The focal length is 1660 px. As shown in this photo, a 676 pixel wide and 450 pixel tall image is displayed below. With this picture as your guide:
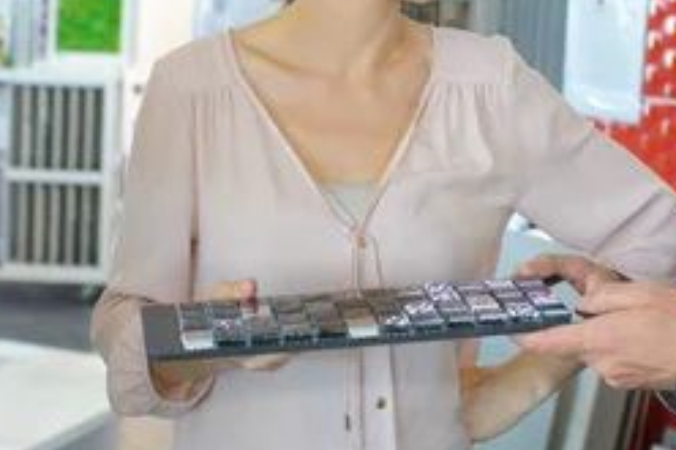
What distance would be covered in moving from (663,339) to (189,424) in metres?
0.64

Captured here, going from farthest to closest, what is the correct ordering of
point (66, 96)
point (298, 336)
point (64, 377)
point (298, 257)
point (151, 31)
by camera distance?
1. point (151, 31)
2. point (66, 96)
3. point (64, 377)
4. point (298, 257)
5. point (298, 336)

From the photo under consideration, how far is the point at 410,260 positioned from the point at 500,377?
246 mm

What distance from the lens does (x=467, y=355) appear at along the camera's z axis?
2357 millimetres

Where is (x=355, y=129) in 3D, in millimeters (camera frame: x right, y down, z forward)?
(23, -124, 2154)

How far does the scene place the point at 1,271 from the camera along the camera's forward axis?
9276 millimetres

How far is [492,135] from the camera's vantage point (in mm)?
2168

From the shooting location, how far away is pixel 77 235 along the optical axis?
9.33 meters

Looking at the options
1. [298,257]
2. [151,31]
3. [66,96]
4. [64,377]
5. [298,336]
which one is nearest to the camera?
[298,336]

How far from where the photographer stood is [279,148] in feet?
6.84

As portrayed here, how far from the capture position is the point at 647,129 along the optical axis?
405 centimetres

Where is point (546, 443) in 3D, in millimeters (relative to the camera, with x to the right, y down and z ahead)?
(494, 517, 3975)

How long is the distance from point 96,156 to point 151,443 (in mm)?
2886

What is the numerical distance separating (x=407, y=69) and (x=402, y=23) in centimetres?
8

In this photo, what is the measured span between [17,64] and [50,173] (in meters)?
0.66

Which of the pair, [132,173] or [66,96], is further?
[66,96]

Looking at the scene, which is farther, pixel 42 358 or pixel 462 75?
pixel 42 358

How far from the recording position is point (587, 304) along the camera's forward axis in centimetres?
183

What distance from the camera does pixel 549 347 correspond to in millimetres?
1816

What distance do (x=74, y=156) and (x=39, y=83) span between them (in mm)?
459

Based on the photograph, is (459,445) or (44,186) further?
(44,186)

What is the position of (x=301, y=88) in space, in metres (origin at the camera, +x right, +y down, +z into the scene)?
(-0.05, -0.18, 2.17)

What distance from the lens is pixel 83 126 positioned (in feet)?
30.3
